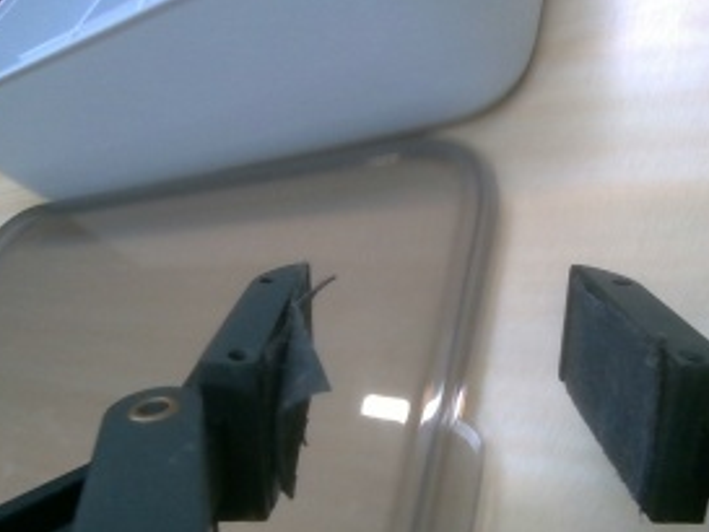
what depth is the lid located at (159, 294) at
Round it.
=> 24 centimeters.
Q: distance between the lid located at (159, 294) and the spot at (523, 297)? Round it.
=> 15 centimeters.
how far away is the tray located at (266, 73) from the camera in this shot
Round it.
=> 20 centimeters.
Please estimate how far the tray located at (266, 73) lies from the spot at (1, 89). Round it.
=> 13 centimeters.
